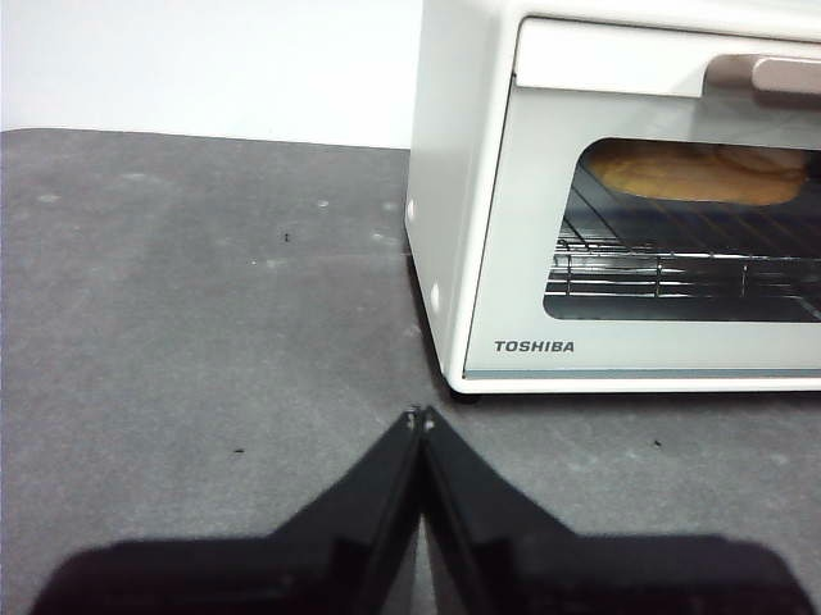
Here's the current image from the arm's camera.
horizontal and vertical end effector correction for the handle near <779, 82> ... 12.6 cm to the right, then 7.4 cm up
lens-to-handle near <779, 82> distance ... 20.7 cm
